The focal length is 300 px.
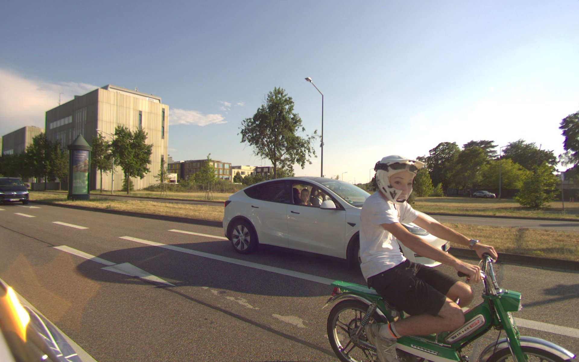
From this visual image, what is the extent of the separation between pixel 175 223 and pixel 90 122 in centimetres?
7640

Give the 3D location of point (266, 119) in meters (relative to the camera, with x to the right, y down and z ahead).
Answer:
(-1.67, -5.40, 27.34)

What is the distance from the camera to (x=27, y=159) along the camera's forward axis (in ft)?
219

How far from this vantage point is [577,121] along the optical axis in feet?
183

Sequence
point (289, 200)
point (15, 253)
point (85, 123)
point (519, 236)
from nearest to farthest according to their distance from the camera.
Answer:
point (289, 200) < point (15, 253) < point (519, 236) < point (85, 123)

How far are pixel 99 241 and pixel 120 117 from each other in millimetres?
77007

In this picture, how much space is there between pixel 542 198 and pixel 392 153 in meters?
28.5

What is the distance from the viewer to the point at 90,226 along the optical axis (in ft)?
35.9

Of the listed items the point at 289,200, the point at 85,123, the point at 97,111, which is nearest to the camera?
the point at 289,200

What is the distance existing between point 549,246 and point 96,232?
1219 centimetres

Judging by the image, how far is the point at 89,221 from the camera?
12.5 metres

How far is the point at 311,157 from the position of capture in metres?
29.3

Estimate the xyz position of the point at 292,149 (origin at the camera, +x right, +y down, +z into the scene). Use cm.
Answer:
(73, -278, 2825)

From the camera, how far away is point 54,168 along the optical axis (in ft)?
212

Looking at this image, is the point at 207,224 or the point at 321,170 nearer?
the point at 207,224

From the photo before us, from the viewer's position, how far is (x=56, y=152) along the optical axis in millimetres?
73070

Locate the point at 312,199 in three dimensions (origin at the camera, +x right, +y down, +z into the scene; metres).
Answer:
(0.59, 0.41, 6.36)

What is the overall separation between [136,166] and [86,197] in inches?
815

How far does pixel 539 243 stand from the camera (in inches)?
282

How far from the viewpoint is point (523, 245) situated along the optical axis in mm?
6747

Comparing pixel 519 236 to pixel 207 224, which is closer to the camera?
pixel 519 236

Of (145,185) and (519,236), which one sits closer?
(519,236)

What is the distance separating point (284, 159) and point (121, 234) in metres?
21.7
